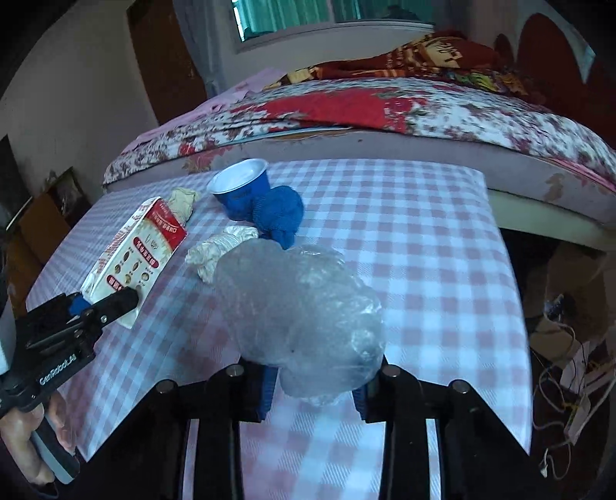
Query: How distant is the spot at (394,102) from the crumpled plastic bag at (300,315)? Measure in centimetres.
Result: 44.6 centimetres.
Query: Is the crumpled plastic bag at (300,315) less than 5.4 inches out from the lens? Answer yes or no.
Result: Yes.
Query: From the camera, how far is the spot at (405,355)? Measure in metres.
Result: 0.140 metres.
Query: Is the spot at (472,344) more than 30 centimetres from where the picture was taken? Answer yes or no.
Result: No.
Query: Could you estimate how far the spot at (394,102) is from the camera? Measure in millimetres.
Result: 344 millimetres.
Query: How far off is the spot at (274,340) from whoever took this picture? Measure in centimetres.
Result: 7.8 centimetres.
